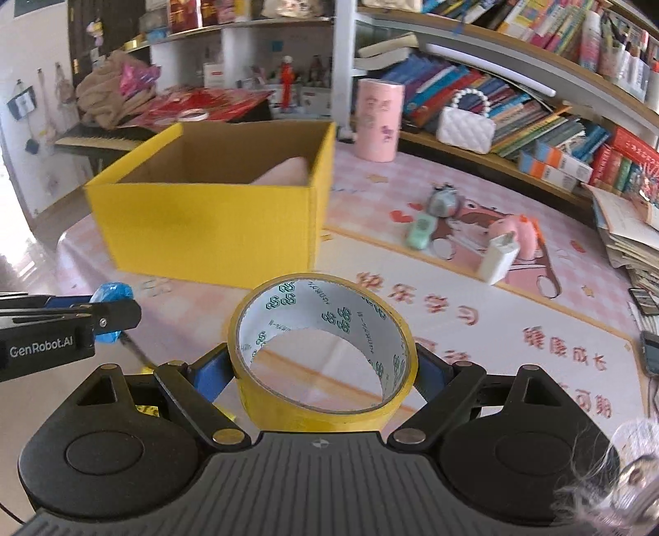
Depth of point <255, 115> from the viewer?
727 mm.
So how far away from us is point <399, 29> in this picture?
580 mm.
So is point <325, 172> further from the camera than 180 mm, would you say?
Yep.
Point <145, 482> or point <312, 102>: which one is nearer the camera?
Point <145, 482>.
